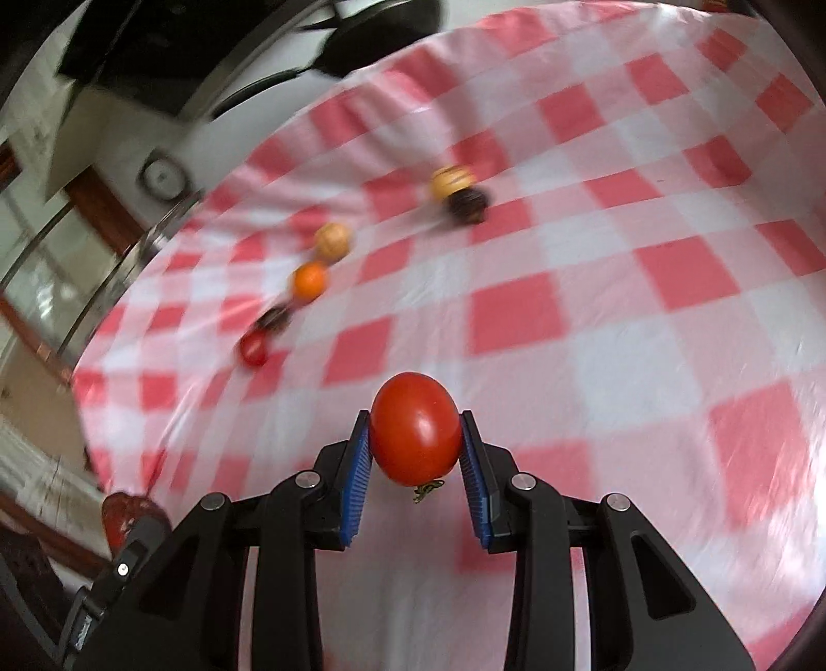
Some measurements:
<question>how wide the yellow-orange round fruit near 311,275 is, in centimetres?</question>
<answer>3.6</answer>
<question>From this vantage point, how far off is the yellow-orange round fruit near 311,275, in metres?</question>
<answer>0.304</answer>
